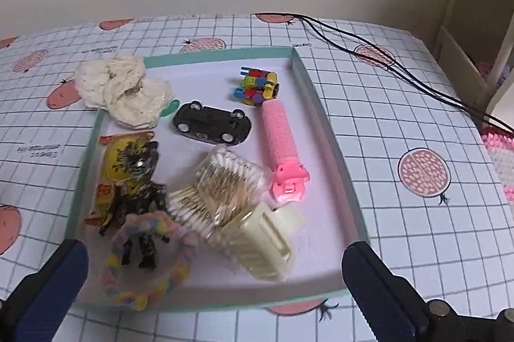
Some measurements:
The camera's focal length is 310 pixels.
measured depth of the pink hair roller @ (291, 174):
0.240 m
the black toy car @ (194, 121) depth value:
0.292 m
